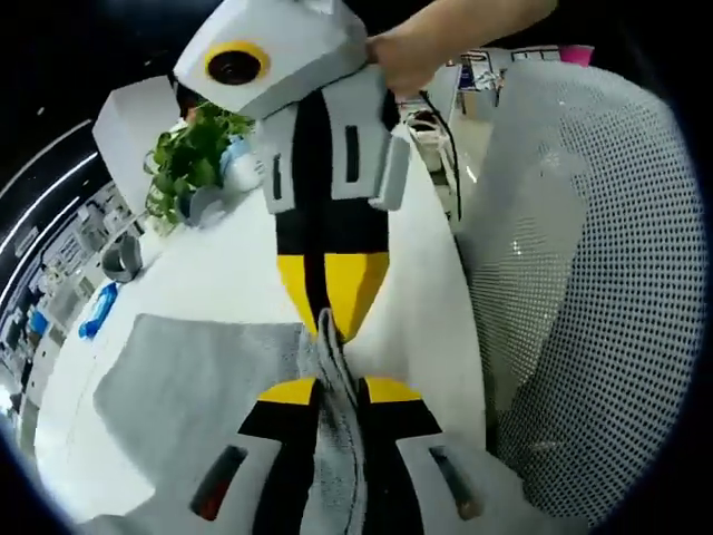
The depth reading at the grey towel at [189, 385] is seventeen centimetres.
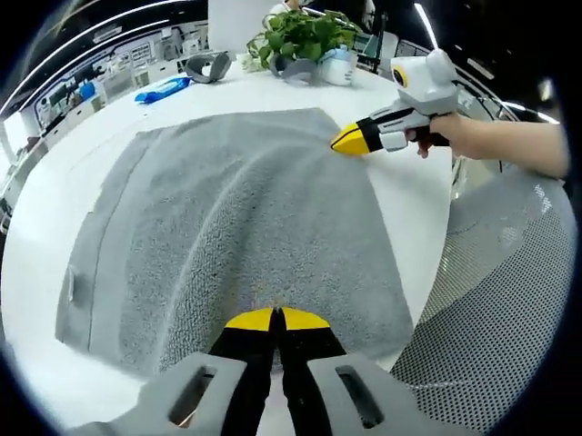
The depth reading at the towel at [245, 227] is fifteen centimetres.
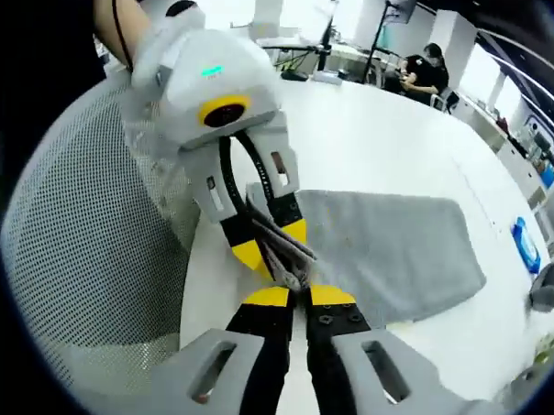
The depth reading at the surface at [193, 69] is six centimetres.
